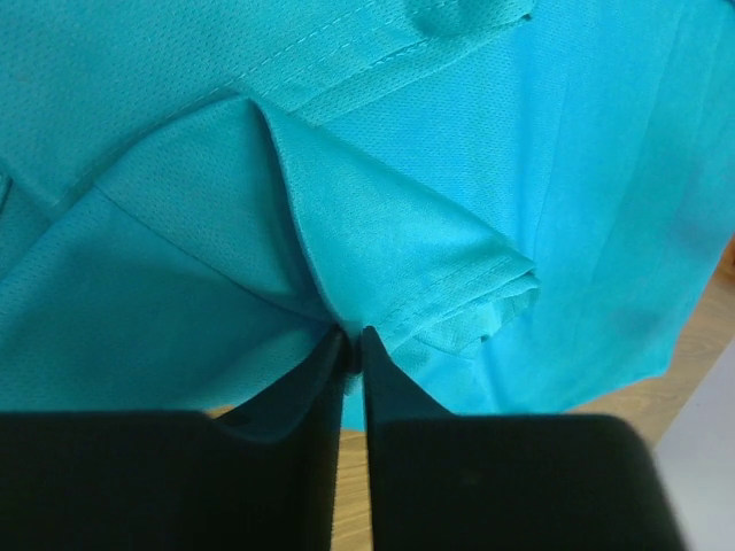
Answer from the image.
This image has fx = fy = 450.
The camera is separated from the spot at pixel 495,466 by 3.1 centimetres.
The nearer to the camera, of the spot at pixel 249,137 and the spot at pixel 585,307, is the spot at pixel 249,137.
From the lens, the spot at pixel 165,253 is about 11.8 centimetres away.
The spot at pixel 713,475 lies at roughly 62.5 centimetres from the camera.
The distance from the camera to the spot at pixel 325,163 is 13.2 centimetres.
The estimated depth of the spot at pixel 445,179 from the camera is 17.1 centimetres.
